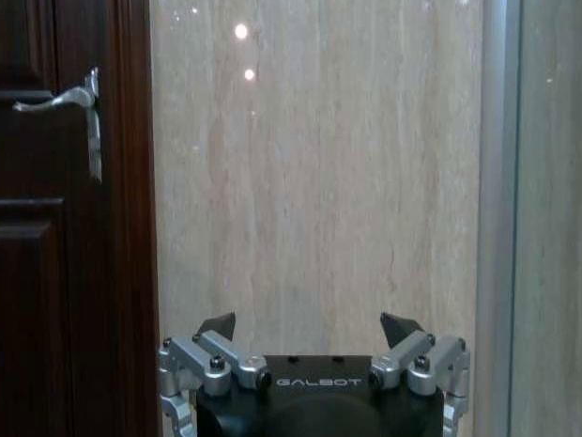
> please estimate depth for the point at (421,365)
Tell me briefly.
Somewhere near 134 mm.
> Give the depth of the point at (204,210) relative to the camera. Tell me briefly.
About 456 mm from the camera.
> Camera-to-point at (267,106) range? Tell me briefly.
Estimated at 458 mm.
